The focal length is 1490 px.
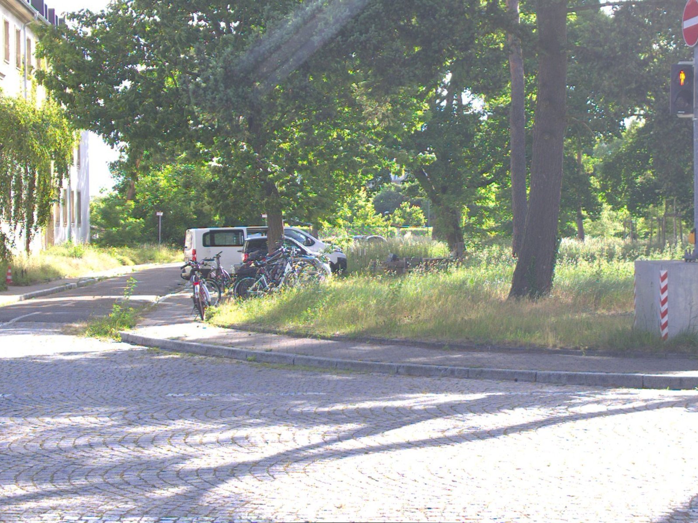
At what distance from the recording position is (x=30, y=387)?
15.0 meters

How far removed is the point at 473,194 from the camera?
57518mm

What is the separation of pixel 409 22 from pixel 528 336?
6972 millimetres

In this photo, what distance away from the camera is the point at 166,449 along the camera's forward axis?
1033 centimetres

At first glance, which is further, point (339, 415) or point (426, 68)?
point (426, 68)

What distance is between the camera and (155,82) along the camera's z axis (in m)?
37.4

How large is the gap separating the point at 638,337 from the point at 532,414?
6.11m

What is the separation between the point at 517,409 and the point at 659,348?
5254 mm

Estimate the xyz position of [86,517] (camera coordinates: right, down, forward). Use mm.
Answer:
(-1420, 1379, 8074)

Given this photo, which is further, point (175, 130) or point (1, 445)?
point (175, 130)

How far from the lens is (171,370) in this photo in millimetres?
16890

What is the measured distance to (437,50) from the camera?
73.2 feet

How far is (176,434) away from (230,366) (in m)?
6.51

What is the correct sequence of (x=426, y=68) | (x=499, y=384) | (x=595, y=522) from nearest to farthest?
(x=595, y=522)
(x=499, y=384)
(x=426, y=68)

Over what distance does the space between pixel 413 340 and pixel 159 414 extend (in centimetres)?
742

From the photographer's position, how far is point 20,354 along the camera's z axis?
63.4 ft

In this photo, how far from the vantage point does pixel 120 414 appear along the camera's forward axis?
12569mm

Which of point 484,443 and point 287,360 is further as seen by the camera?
point 287,360

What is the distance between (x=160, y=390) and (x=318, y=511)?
664 cm

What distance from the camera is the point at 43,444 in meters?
10.8

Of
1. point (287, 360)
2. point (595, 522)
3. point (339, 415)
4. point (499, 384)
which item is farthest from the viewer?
point (287, 360)

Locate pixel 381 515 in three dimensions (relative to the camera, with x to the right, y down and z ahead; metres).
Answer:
(0.17, 1.36, 8.04)

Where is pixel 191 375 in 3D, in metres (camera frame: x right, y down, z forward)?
(-1.72, 1.24, 16.38)
